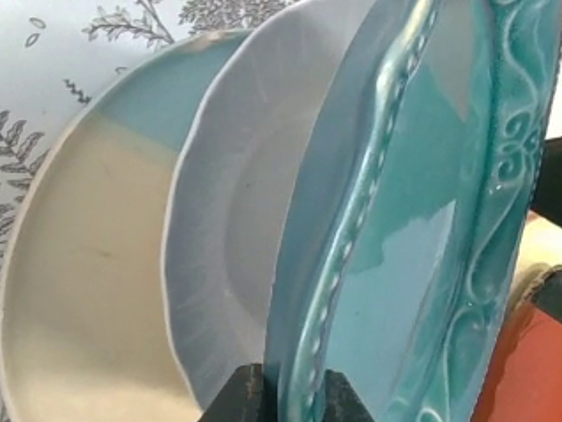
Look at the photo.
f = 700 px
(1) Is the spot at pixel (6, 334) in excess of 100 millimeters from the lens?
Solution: yes
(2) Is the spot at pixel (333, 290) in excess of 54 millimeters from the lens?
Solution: yes
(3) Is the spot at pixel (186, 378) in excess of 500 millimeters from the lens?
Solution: no
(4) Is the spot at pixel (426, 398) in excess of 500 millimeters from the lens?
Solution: no
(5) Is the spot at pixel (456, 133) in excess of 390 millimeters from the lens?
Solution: no
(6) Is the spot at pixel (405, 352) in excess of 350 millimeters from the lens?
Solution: no
